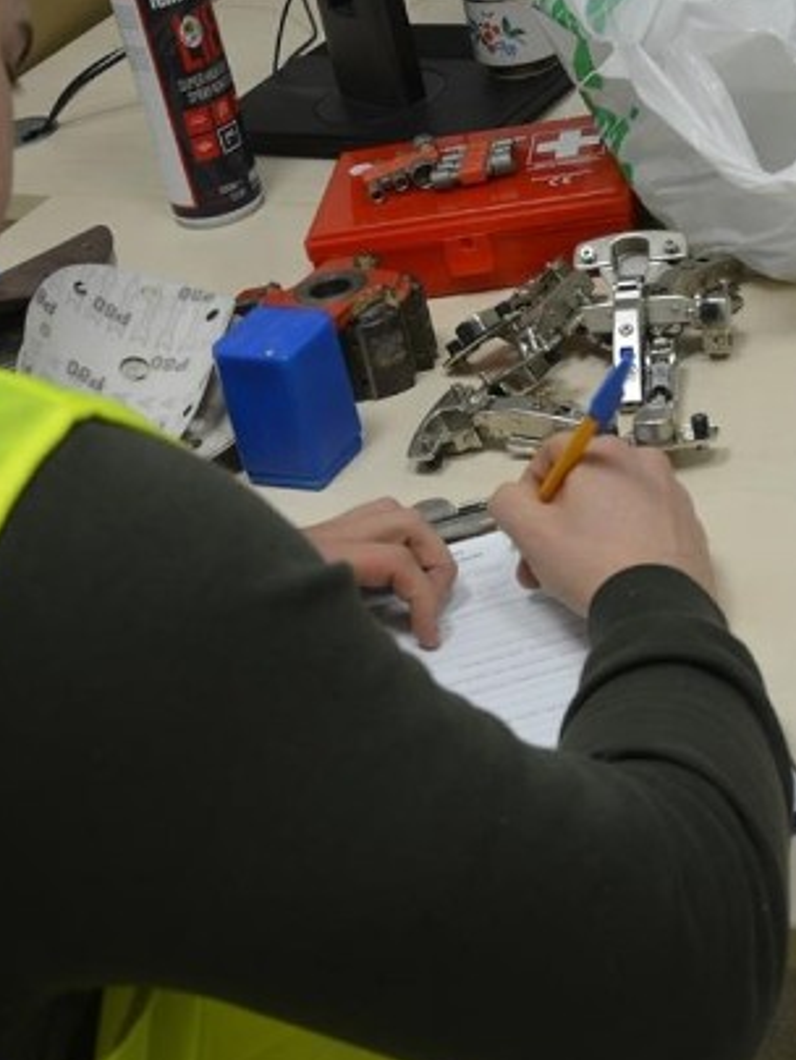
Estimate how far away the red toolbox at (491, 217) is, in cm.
128.5
